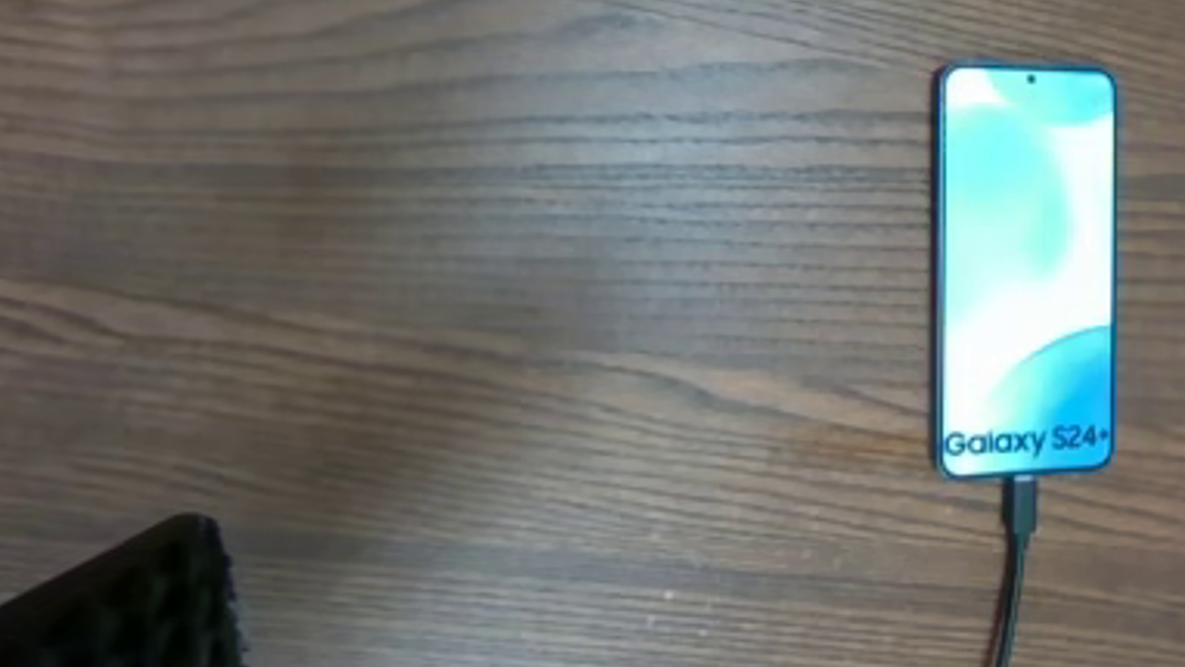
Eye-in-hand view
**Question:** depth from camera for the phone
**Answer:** In this image, the depth of the phone is roughly 38.7cm.

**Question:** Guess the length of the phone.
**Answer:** Taking its longest dimension, the phone measures about 15.7cm.

